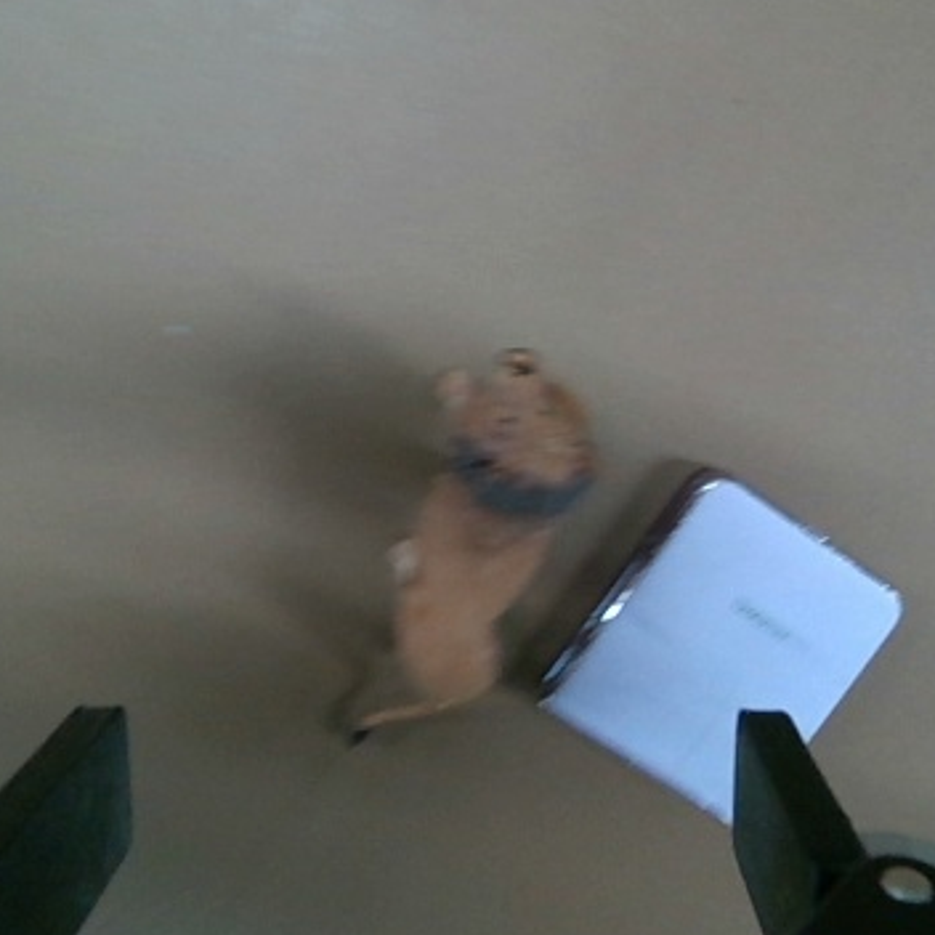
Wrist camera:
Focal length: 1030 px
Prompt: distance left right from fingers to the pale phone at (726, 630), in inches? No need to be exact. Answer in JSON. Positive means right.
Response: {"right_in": 3}

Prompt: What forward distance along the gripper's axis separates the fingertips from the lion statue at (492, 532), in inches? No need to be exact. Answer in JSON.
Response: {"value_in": 3}

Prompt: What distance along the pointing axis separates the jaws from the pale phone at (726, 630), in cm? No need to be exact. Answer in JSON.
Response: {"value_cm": 13}

